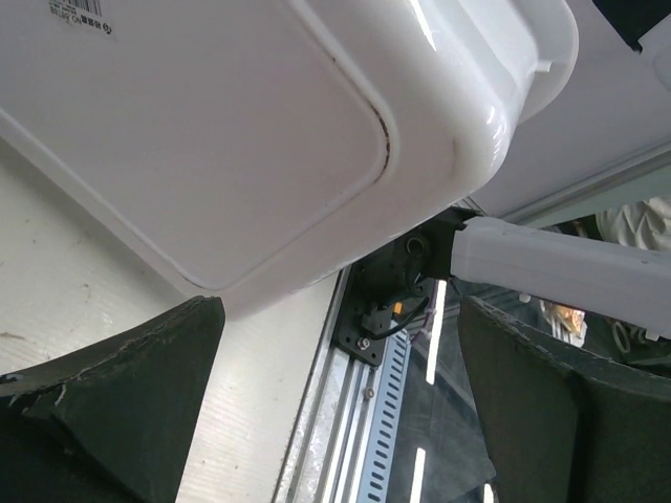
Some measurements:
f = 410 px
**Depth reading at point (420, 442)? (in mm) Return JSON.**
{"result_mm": 481}

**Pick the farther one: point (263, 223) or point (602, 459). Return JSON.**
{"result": "point (263, 223)"}

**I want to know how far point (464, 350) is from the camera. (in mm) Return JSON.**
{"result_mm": 141}

